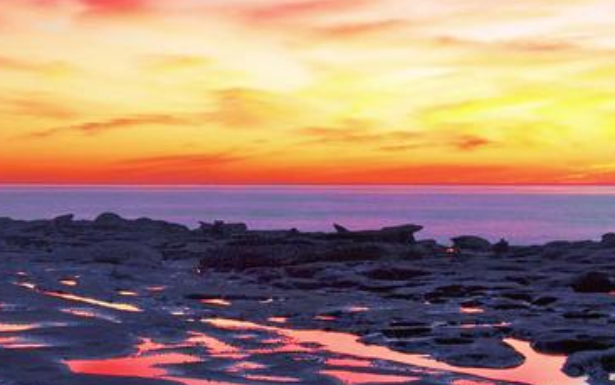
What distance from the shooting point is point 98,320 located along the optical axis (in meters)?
21.5

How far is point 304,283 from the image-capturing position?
31.8 m

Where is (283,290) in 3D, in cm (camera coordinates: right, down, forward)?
(-69, 271, 3019)

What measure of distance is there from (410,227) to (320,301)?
2142cm

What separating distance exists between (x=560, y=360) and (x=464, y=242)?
95.7ft

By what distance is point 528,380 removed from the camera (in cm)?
1602

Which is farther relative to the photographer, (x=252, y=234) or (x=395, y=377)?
(x=252, y=234)

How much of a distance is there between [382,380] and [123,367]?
3824 mm

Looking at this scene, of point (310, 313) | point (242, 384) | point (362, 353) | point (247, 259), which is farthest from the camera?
point (247, 259)

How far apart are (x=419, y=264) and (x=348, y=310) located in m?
11.3

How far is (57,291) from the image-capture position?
90.9 feet

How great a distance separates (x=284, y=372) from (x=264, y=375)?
0.42 meters

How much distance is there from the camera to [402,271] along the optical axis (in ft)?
110

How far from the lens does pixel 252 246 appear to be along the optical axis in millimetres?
41513

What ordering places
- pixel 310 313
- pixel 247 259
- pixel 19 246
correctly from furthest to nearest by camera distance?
1. pixel 19 246
2. pixel 247 259
3. pixel 310 313

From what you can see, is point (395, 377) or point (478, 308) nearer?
point (395, 377)

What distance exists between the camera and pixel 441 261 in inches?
1491

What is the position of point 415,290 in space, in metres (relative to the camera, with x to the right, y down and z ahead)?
(2.81, 2.57, 28.94)

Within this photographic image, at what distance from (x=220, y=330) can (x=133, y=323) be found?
5.87ft

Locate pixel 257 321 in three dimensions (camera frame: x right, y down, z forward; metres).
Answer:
(-1.05, 2.74, 22.85)

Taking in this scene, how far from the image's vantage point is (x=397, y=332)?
20933mm

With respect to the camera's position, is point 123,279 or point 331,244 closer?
point 123,279

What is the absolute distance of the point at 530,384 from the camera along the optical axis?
15.7 meters
